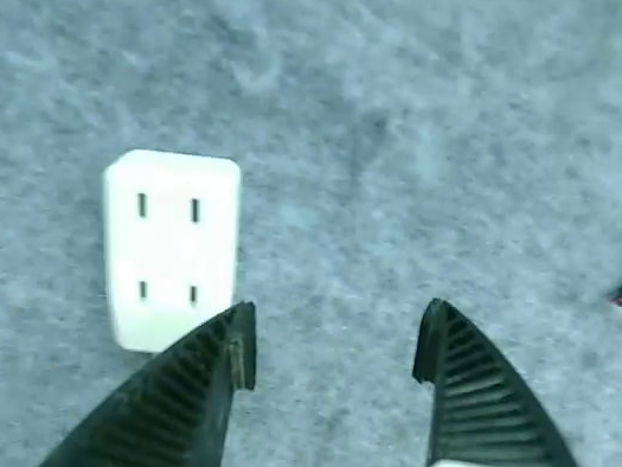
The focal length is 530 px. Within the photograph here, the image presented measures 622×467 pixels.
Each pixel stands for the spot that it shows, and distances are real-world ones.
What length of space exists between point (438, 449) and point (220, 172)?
7.5cm

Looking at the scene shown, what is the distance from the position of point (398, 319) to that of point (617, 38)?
92mm

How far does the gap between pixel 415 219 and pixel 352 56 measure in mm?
46

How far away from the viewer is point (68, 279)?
0.145 meters

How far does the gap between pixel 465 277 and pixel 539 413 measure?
0.060 meters

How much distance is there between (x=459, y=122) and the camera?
5.47 inches

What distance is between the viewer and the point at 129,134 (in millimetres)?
136

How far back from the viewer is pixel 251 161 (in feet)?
0.457

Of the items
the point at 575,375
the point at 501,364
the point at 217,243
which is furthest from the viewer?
the point at 575,375

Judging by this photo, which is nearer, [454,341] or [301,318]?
[454,341]

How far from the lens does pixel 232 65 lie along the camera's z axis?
0.438 ft

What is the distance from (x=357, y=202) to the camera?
0.468 ft

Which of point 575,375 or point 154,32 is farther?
point 575,375

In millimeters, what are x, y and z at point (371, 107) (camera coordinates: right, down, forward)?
(16, -33, 137)

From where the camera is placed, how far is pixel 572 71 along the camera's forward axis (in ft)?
0.449

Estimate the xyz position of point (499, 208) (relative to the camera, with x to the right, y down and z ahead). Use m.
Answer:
(0.050, -0.007, 0.144)

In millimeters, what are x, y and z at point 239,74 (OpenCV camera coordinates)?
(-18, -40, 134)

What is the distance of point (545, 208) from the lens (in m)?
0.145

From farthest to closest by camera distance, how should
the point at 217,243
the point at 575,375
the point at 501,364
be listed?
the point at 575,375
the point at 217,243
the point at 501,364

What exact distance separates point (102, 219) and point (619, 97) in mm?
138

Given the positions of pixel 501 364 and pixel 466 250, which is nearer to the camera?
pixel 501 364

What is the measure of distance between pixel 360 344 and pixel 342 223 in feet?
0.116

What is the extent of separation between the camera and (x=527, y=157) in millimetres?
142
